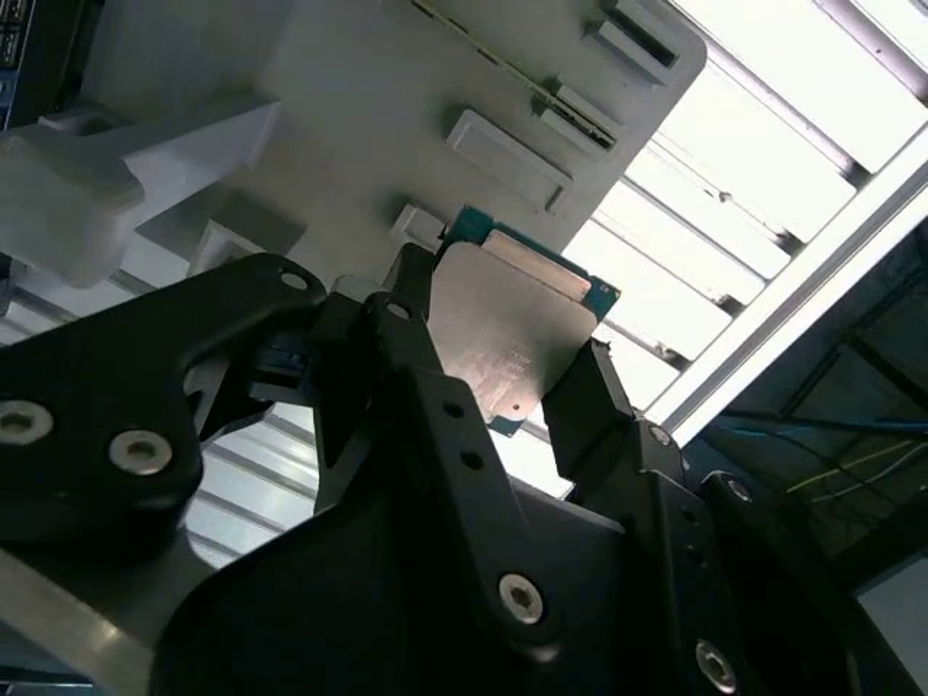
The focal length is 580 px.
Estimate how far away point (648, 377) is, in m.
0.317
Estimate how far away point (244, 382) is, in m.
0.100
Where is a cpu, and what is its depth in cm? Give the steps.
Pixel: (515, 340)
Endpoints: (424, 261), (566, 367)
Apparent span = √((566 − 424)² + (367 − 261)²) = 177 px
True span ≈ 4.5 cm
Distance from the camera = focal length × true span ÷ apparent span = 580 × 4.5 ÷ 177 = 14.7 cm
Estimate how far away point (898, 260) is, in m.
1.137
